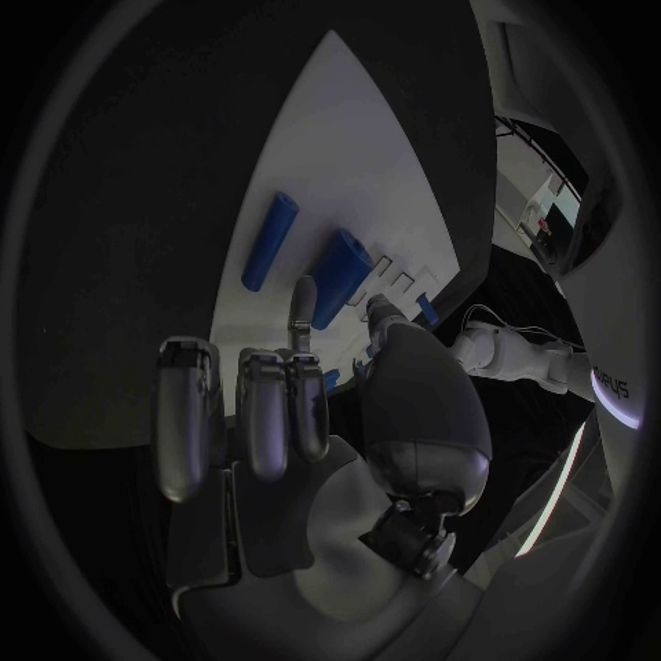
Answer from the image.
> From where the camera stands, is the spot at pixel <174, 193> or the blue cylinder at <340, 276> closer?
The spot at pixel <174, 193>
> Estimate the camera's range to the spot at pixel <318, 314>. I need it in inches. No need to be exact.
6 inches
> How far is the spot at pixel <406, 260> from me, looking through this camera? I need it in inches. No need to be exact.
8 inches
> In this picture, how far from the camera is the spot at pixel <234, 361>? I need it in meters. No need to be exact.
0.18 meters
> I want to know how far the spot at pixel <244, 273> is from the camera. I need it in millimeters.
106 millimeters
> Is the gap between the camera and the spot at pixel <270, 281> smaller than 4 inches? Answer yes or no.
No
